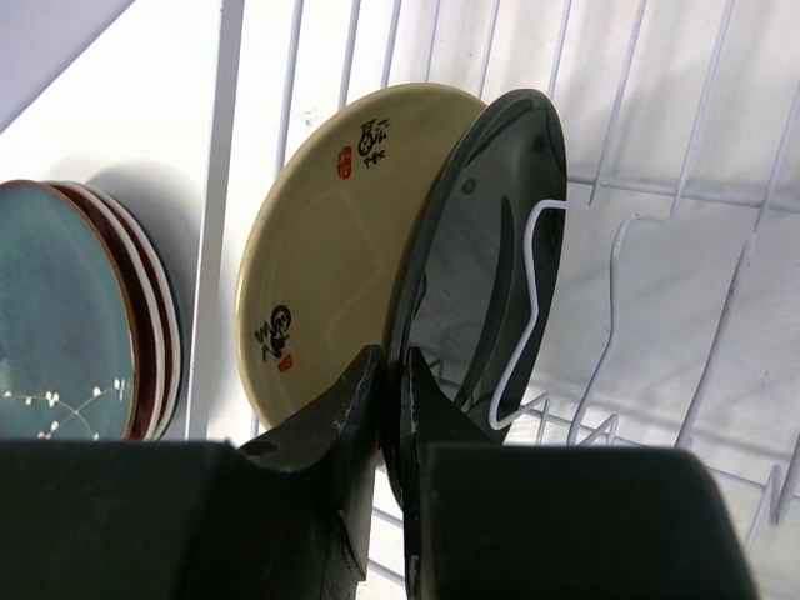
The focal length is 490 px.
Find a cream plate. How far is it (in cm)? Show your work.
Pixel: (334, 225)
Opposite edges: (261, 421), (402, 86)
Span in the image = sqrt((402 - 261)**2 + (421 - 86)**2) = 363 px
True span ~ 11.4 cm
Depth = focal length * true span / span in the image = 490 * 11.4 / 363 = 15.4 cm
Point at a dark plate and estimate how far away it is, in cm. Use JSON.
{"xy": [463, 309], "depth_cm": 18.0}
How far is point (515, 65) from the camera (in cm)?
23.9
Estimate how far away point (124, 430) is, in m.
0.31
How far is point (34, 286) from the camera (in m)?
0.36
